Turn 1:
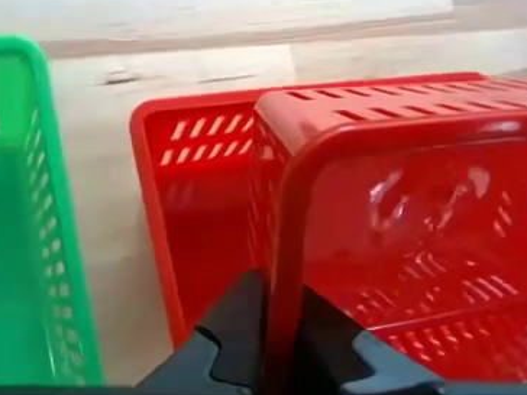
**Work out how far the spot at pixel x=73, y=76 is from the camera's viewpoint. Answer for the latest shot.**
7.9 inches.

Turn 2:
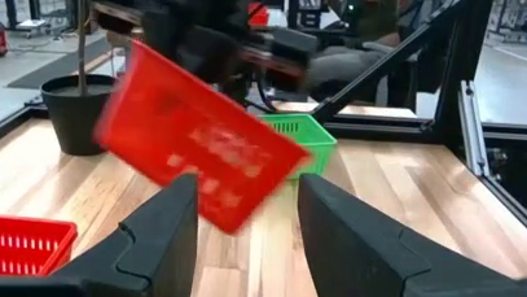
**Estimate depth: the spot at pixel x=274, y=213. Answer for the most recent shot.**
20.8 inches.

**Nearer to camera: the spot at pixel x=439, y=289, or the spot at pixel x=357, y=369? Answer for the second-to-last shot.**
The spot at pixel x=357, y=369.

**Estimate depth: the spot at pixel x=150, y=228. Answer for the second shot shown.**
2.8 inches.

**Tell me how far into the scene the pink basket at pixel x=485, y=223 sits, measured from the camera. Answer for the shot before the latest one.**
6.5 inches.

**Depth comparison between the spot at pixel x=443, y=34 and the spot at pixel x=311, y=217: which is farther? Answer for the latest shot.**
The spot at pixel x=443, y=34.

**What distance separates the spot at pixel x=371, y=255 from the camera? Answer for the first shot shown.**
6.3 inches.

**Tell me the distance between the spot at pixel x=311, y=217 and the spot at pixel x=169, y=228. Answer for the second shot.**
1.3 inches.

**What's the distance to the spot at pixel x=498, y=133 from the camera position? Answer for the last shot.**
30.7 inches.

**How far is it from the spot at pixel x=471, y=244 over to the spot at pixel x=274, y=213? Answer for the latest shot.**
8.8 inches.

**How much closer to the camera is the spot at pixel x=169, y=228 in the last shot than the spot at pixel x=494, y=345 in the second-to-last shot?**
3.6 inches.

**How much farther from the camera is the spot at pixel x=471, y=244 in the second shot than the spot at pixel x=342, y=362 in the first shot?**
17.3 inches.

